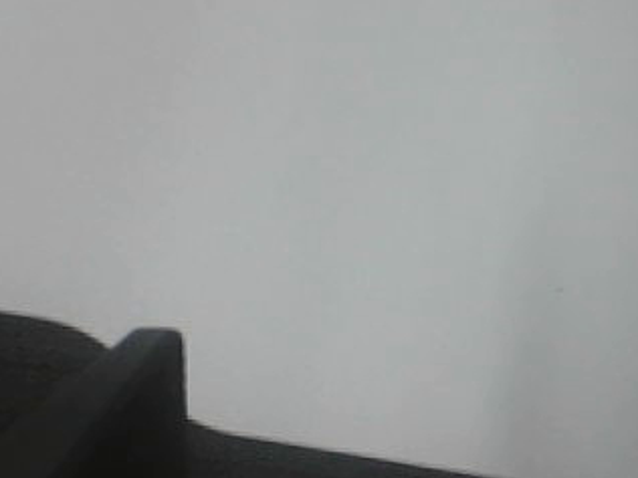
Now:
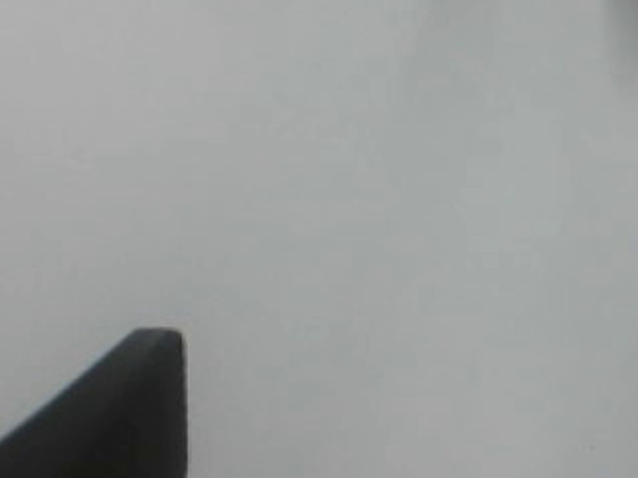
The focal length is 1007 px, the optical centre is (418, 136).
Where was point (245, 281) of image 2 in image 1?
[181, 104]
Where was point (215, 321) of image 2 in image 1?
[150, 151]
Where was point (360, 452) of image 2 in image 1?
[314, 293]
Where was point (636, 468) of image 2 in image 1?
[602, 307]
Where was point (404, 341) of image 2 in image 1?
[360, 173]
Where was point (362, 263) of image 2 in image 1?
[311, 81]
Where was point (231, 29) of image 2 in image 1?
out of view
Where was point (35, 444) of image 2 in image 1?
on the gripper
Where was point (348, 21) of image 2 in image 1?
out of view
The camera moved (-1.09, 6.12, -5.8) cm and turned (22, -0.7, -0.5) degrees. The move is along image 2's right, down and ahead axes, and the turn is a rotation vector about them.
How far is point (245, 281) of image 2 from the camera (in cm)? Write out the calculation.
In image 1: (181, 104)
Lens distortion: small
Corrected for the turn = (181, 104) rotated by (-22, 0.7, 0.5) degrees = (178, 503)
Shift in y = 503 - 281 = 222 px
Pixels from centre = 503 - 136 = 367 px
Depth = (focal length × move down - pixels from centre × move ahead) / shift = (1007 × 6.12 - 367 × (-5.8)) / 222 = (6162.84 - (-2128.6)) / 222 = 8291.44 / 222 = 37.3 cm
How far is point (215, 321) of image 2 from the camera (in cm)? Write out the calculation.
In image 1: (150, 151)
Lens distortion: small
Corrected for the turn = (150, 151) rotated by (-22, 0.7, 0.5) degrees = (139, 557)
Shift in y = 557 - 321 = 236 px
Pixels from centre = 557 - 136 = 421 px
Depth = (focal length × move down - pixels from centre × move ahead) / shift = (1007 × 6.12 - 421 × (-5.8)) / 236 = (6162.84 - (-2441.8)) / 236 = 8604.64 / 236 = 36.5 cm
